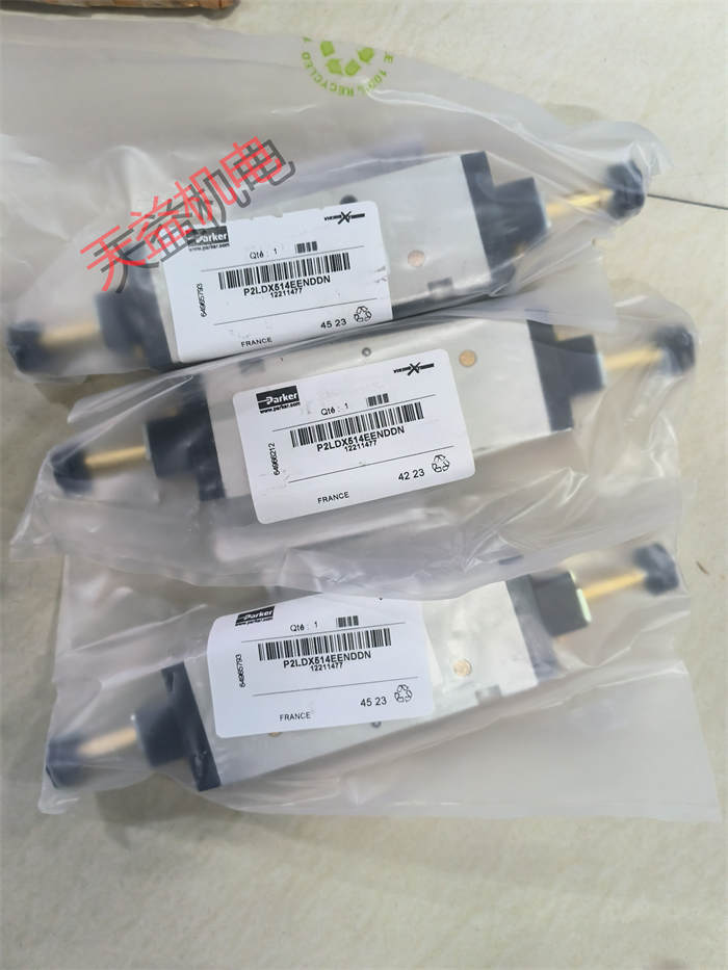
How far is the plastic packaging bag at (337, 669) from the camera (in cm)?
31.3
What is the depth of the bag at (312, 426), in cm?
28.9
